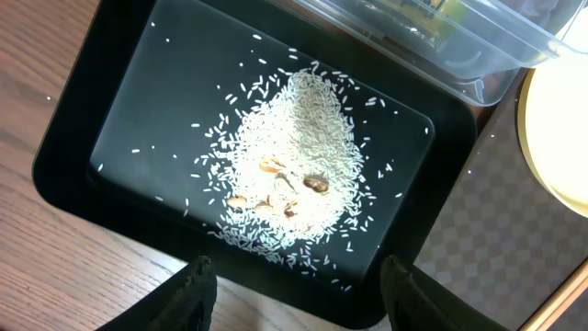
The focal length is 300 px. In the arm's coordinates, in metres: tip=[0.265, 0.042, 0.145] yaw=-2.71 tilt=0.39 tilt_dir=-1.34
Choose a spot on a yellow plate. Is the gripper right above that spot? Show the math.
Yellow plate: pixel (560, 138)
Spot straight below the gripper: (279, 193)
Gap right in the image ≈ 0.242 m
Gap up in the image ≈ 0.048 m
Image right, in the arm's axes = (cos(yaw), sin(yaw)) = (cos(-2.71), sin(-2.71)) = (-0.908, -0.418)
Image up, in the arm's axes = (-sin(yaw), cos(yaw)) = (0.418, -0.908)
Move = gap right · image right + gap up · image up = 0.242 · (-0.908, -0.418) + 0.048 · (0.418, -0.908) = (-0.200, -0.145) m
Goal = tip + move = (0.265, 0.042) + (-0.200, -0.145) = (0.065, -0.103) m
Distance to move = √((-0.200)² + (-0.145)²) = 0.247 m
Lined up (within 0.02 m)? 0.247 ≥ 0.02, so no
